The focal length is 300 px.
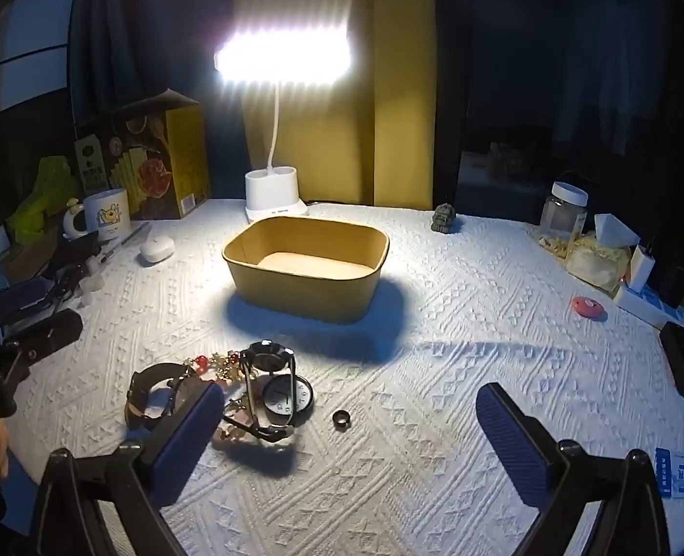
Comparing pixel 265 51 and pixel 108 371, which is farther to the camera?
pixel 265 51

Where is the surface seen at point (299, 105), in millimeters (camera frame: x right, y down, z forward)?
(-75, -302, 455)

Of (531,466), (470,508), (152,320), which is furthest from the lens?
(152,320)

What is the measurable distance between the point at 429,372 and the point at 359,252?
0.170 m

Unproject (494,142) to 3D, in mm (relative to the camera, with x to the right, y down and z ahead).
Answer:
(282, -258, 464)

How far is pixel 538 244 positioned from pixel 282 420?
47.5cm

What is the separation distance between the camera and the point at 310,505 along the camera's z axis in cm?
14.5

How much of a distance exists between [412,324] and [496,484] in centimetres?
17.0

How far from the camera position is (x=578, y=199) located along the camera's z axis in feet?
1.124

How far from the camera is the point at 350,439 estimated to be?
0.186 meters

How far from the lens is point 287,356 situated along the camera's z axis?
0.222m

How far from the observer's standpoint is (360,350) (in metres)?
0.256

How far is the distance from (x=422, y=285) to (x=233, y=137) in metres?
0.488

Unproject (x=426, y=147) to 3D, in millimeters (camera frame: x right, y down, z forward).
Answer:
(138, -219, 448)

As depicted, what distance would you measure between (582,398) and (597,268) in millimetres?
229

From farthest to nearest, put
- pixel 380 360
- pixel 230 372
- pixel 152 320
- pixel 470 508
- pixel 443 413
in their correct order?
1. pixel 152 320
2. pixel 380 360
3. pixel 230 372
4. pixel 443 413
5. pixel 470 508

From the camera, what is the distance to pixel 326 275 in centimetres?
34.4

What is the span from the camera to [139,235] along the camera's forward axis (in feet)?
1.479

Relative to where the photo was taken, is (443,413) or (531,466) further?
(443,413)

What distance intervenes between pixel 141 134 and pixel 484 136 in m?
0.630

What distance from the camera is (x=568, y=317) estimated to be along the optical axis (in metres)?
0.277

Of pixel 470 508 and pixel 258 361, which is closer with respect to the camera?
pixel 470 508

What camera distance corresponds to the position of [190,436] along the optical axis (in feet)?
0.249
